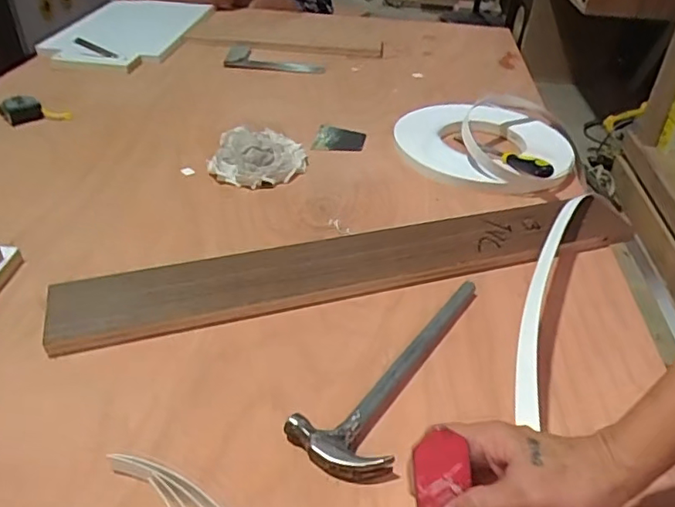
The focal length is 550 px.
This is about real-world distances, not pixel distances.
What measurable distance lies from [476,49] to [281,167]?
2.394 ft

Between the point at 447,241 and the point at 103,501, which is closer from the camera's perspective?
the point at 103,501

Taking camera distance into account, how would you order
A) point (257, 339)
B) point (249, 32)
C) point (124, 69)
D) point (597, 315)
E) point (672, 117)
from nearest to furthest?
1. point (257, 339)
2. point (597, 315)
3. point (124, 69)
4. point (249, 32)
5. point (672, 117)

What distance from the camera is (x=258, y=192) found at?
0.868 m

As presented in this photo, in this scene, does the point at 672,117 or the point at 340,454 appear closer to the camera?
the point at 340,454

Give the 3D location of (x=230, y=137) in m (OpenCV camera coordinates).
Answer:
(-0.182, -0.196, 0.943)

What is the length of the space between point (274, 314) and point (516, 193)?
0.465m

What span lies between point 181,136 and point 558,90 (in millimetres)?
1555

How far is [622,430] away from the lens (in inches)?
14.20

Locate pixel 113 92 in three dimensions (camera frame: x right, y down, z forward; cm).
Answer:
(-43.9, -31.5, 108.4)

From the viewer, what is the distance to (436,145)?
1.012 m

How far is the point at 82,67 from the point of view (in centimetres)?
104.9

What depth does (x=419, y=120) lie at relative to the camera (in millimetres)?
1051

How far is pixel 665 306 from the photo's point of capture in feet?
3.430

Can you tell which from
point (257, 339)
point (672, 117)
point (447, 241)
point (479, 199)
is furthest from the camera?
point (672, 117)

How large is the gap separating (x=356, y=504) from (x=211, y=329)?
25.2 cm

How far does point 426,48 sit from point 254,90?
1.537 feet

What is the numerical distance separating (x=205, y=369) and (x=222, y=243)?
0.719 feet

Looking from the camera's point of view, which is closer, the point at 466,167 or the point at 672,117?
the point at 466,167

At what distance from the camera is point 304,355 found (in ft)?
2.052

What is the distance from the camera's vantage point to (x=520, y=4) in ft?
8.412

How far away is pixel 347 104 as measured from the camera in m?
1.167

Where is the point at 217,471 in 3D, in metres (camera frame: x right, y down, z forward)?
(-0.109, 0.198, 0.504)
